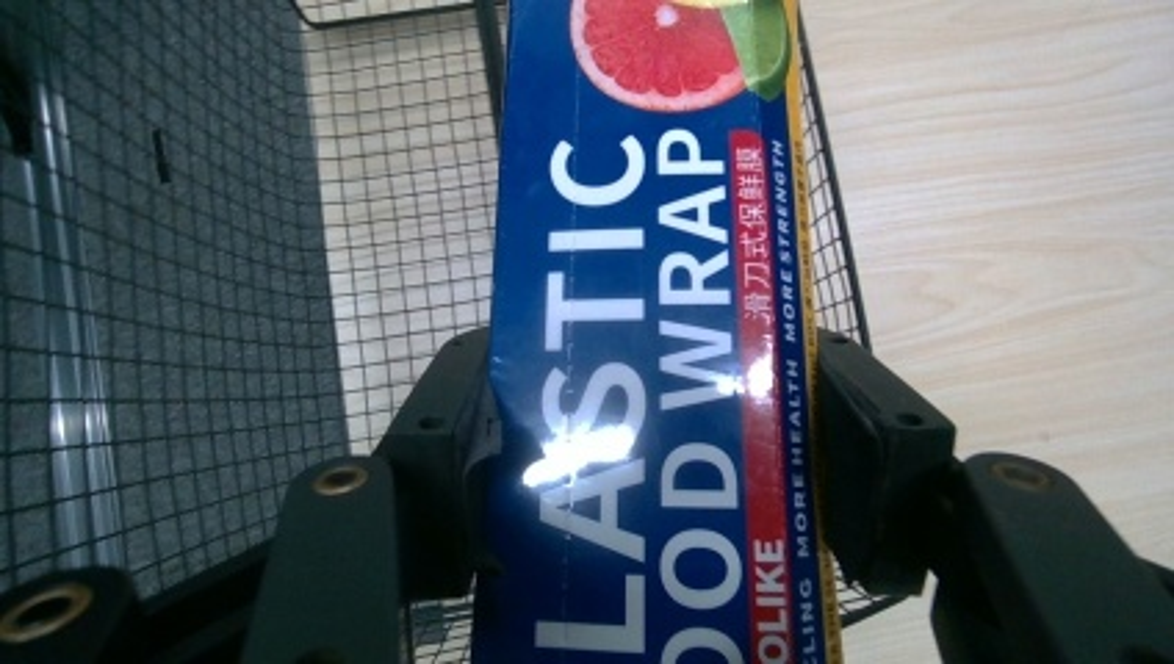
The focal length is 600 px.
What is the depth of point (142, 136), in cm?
96.2
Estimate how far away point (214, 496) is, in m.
0.931
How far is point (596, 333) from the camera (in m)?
0.086
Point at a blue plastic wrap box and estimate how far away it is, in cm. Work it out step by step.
Location: (652, 278)
Edge pixels: (491, 332), (801, 332)
Apparent size = 801 - 491 = 310 px
Actual size ≈ 4.4 cm
Distance = focal length × actual size / apparent size = 600 × 4.4 / 310 = 8.5 cm
